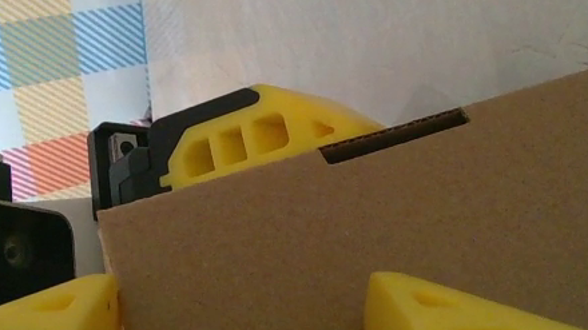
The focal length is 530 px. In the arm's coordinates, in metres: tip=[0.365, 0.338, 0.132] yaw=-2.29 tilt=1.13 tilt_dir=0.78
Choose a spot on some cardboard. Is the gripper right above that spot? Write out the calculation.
Cardboard: pixel (531, 207)
Going straight down, the gripper lands at: (244, 301)
Offset right in the picture: about 0.008 m
Offset up in the picture: about 0.006 m
Picture right, in the arm's axes = (cos(yaw), sin(yaw)) = (cos(-2.29), sin(-2.29)) = (-0.659, -0.752)
Picture up, in the arm's axes = (-sin(yaw), cos(yaw)) = (0.752, -0.659)
Move = offset right * picture right + offset up * picture up = 0.008 * (-0.659, -0.752) + 0.006 * (0.752, -0.659) = (-0.001, -0.010) m
Target = tip + move = (0.365, 0.338) + (-0.001, -0.010) = (0.364, 0.328) m
Length of the move = sqrt((-0.001)^2 + (-0.010)^2) = 0.010 m
Lined up (within 0.02 m)? 0.010 < 0.02, so yes
